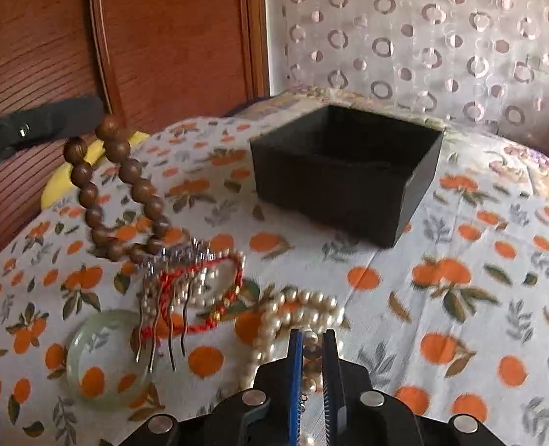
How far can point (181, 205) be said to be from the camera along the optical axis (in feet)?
0.915

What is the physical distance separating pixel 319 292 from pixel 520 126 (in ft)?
6.910

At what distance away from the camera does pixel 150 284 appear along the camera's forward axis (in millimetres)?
200

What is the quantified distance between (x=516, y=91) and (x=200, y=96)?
1827mm

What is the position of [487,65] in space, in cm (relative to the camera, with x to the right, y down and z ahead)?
(126.8, -106.8, 134.7)

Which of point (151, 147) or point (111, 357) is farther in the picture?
point (151, 147)

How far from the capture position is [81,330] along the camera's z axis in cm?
17.4

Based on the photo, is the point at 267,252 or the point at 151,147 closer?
the point at 267,252

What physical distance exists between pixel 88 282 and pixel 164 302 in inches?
3.52

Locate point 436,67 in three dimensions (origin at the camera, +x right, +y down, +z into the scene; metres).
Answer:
(0.997, -1.066, 1.574)

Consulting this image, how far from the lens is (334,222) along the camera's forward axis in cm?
22.5

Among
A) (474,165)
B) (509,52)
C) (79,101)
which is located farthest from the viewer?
(509,52)

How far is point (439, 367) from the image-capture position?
131 mm

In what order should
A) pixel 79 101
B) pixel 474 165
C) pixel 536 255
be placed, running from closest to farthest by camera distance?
1. pixel 79 101
2. pixel 536 255
3. pixel 474 165

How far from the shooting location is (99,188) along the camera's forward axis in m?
0.345

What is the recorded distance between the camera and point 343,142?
0.311m

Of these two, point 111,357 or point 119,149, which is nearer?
point 119,149

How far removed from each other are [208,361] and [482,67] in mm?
2106

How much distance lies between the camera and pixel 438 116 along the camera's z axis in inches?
69.07

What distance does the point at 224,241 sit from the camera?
0.759ft

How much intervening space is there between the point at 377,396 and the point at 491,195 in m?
0.277

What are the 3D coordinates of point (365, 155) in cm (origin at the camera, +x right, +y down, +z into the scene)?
(9.3, -7.3, 30.0)

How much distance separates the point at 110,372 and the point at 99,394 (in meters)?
0.017
